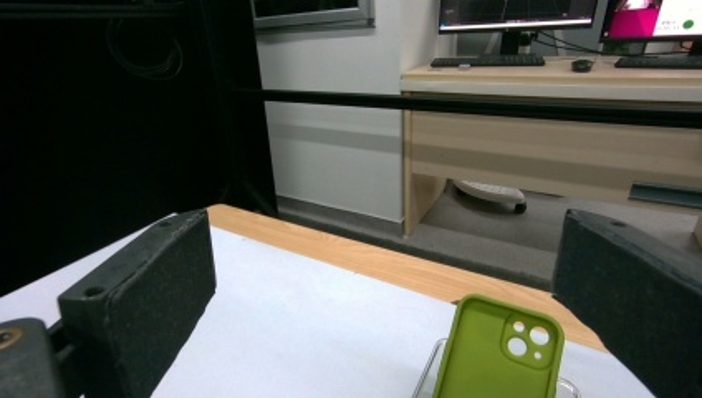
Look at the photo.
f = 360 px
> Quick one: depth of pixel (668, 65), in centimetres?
Somewhere near 112.7cm.
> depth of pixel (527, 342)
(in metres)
Looks like 0.266m.
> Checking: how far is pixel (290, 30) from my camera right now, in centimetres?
Depth: 155.5cm.
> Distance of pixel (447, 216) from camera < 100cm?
No.
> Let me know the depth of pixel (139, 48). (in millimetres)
About 1330mm.
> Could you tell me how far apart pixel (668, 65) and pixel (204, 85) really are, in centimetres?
roughly 165.2cm
